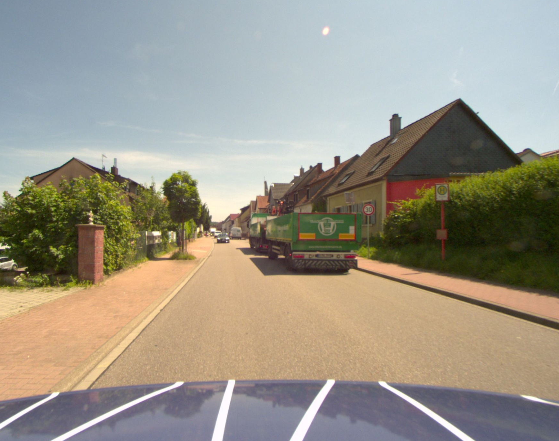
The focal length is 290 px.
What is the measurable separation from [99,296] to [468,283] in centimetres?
1019

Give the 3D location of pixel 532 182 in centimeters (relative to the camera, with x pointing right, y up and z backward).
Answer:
(665, 99, -926)

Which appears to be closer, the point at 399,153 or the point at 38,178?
the point at 399,153

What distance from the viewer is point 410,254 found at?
43.0 feet

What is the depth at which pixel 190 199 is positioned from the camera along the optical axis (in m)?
15.5

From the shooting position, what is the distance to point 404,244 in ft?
46.5

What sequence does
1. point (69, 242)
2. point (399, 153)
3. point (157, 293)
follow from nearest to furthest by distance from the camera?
point (157, 293)
point (69, 242)
point (399, 153)

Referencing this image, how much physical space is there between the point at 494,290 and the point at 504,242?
2.02m

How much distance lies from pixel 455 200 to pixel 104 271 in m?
12.2

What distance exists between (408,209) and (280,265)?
21.0ft

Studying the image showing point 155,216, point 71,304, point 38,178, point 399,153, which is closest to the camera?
point 71,304

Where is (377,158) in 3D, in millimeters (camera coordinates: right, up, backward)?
(7266, 4789, -24817)

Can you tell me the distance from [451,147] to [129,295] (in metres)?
20.6

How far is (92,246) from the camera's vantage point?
7.63 metres

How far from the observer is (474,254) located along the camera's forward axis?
10.6 meters

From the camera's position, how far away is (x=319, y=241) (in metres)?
10.0

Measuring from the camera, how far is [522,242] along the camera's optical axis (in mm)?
9170

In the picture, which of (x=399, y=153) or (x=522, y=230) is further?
(x=399, y=153)

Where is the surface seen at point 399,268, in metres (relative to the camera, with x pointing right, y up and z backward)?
(4.65, -1.97, -12.82)

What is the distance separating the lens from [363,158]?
1130 inches

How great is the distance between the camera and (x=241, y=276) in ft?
35.5

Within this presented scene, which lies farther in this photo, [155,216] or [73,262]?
[155,216]

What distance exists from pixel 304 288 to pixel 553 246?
6.00 meters
